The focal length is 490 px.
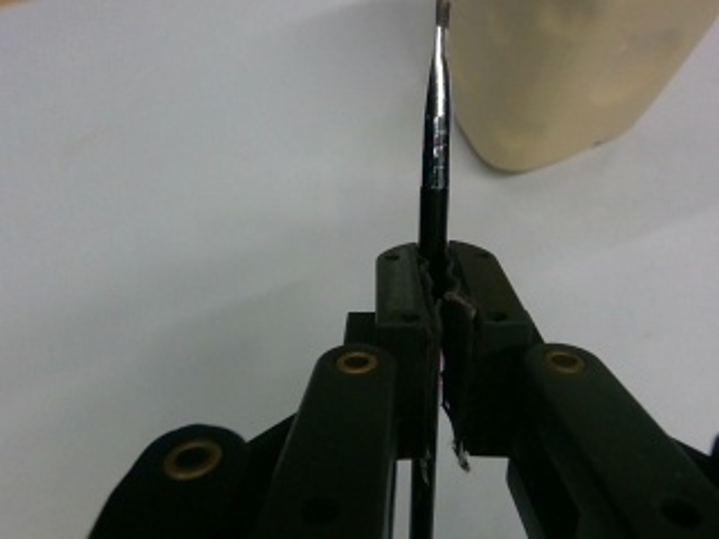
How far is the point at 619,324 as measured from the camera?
19.9cm

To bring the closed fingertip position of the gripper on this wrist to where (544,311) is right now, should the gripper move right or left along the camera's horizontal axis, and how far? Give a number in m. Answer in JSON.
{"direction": "right", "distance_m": 0.063}

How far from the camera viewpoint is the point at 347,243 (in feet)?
0.718

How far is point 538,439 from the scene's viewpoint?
0.071 m

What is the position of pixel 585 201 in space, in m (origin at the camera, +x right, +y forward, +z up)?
(0.105, 0.220, 0.032)

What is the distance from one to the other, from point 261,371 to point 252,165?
0.099 m

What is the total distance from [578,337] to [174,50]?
24.8cm

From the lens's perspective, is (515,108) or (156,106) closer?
(515,108)

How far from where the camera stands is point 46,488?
19.1cm

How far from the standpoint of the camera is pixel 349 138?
9.40 inches

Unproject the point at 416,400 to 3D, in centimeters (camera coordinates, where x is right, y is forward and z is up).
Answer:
(1.0, 8.0, -2.2)

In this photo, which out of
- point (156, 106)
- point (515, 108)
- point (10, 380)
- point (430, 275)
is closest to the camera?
point (430, 275)

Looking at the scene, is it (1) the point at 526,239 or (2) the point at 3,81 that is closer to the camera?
(1) the point at 526,239

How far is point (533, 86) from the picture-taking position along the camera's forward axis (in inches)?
6.55

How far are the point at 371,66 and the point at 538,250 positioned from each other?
128mm

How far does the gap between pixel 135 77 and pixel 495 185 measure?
0.192 meters

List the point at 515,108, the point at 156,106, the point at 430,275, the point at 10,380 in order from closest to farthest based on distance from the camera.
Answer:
the point at 430,275 < the point at 515,108 < the point at 10,380 < the point at 156,106

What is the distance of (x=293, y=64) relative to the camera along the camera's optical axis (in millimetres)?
256

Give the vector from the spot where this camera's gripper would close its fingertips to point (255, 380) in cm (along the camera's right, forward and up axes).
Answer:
(-5.8, 8.7, -3.8)

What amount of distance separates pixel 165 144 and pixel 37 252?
7.5cm

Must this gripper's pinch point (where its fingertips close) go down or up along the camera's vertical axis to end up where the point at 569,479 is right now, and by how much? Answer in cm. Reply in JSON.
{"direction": "down", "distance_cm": 1.8}

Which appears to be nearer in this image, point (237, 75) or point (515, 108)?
point (515, 108)

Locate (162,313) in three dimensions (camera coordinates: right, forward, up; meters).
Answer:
(-0.083, 0.213, -0.019)

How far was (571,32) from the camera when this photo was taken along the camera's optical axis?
0.143 metres

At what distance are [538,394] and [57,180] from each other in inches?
9.75

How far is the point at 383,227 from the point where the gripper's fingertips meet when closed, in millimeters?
111

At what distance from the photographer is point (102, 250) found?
0.737 feet
